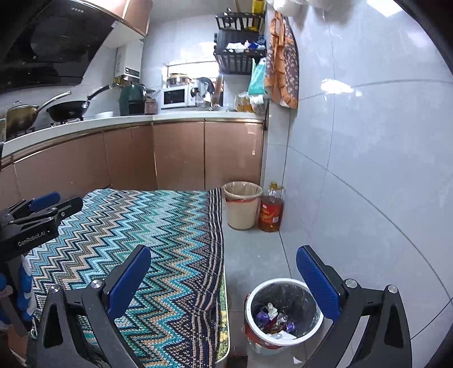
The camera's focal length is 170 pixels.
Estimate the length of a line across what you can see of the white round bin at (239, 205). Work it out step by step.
Physical size ≈ 36.4 cm
Edges: (242, 181), (242, 229)
Size in the image = 229 − 181 = 48 px
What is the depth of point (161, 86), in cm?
163.9
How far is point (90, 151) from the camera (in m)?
0.664
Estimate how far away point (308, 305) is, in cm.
46.1
